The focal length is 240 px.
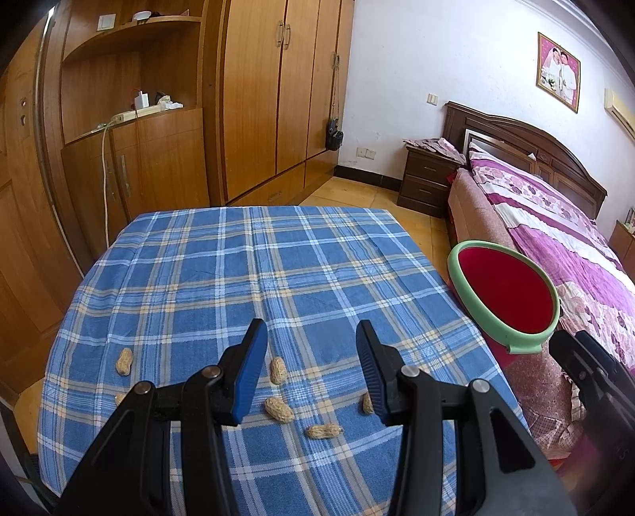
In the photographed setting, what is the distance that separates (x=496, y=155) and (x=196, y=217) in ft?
7.150

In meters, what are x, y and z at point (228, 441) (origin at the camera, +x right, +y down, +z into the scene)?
(-0.073, 0.152, 0.157)

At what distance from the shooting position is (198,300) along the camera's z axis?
278 mm

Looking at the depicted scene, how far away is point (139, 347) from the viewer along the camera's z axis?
21.0cm

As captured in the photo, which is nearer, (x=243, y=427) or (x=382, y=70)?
(x=243, y=427)

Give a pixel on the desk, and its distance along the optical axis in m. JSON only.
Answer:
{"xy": [246, 261], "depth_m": 0.344}

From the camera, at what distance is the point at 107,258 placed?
30.0cm

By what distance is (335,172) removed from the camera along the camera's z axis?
2271mm

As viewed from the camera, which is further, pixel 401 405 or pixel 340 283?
pixel 340 283

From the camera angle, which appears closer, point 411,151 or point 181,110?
point 181,110

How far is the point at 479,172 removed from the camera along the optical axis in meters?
1.381

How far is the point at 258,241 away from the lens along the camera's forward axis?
1.265ft

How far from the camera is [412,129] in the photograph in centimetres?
178.3

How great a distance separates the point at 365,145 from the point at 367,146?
2.6 cm

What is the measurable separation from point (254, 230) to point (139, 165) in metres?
0.559

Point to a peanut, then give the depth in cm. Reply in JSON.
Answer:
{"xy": [124, 361], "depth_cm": 18.0}

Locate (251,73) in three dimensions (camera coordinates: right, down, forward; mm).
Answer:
(-247, -747, 729)

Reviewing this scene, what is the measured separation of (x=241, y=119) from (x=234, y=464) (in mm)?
1013

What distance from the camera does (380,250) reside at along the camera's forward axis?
0.391 m
